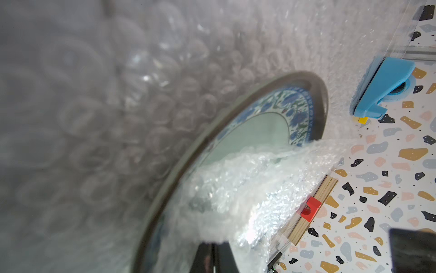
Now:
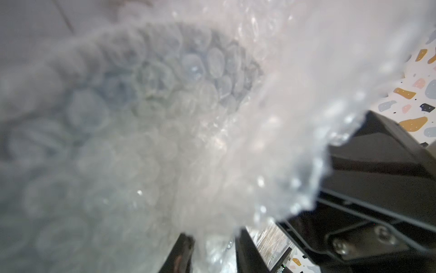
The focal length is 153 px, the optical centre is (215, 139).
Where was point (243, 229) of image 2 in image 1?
on the gripper
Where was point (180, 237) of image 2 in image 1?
on the gripper
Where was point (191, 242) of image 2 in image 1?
on the gripper
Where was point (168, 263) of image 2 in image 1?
on the gripper
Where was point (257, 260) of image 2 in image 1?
on the gripper
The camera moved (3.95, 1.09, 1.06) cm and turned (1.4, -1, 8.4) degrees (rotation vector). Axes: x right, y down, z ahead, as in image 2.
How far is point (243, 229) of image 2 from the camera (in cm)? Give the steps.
Match in image 1: it moves with the camera, so can't triangulate
Depth by eye ≈ 8.4 cm
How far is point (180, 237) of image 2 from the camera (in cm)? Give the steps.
Match in image 1: it moves with the camera, so can't triangulate
Depth by eye ≈ 7.9 cm
